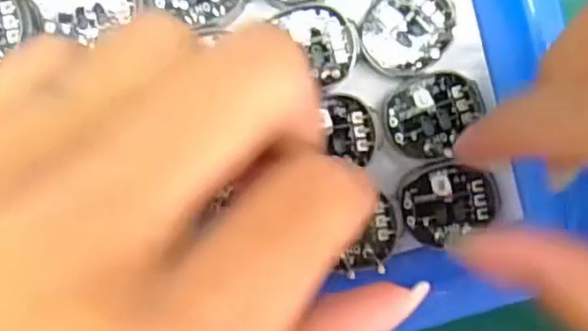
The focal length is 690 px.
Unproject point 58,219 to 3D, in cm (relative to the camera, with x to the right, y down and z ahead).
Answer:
(-3.1, 0.7, 9.3)

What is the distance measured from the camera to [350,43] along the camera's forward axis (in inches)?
7.89

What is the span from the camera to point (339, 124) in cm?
20.1

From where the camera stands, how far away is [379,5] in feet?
0.653

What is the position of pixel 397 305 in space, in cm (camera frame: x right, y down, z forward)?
(2.2, 3.0, 14.7)

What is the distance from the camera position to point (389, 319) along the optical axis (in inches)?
5.77

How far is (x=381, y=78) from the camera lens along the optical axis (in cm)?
20.7

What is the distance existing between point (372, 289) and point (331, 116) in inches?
2.68

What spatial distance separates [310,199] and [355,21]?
97 mm

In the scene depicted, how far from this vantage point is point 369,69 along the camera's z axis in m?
0.206

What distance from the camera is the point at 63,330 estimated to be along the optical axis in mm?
92

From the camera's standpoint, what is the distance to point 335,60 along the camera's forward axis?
200 mm

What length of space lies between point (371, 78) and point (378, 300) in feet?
0.270

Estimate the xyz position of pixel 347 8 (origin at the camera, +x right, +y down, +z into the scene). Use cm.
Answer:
(1.6, -4.6, 19.7)

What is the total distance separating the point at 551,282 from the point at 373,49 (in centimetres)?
8.9

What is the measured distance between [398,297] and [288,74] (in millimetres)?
60

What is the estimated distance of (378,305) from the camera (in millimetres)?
145
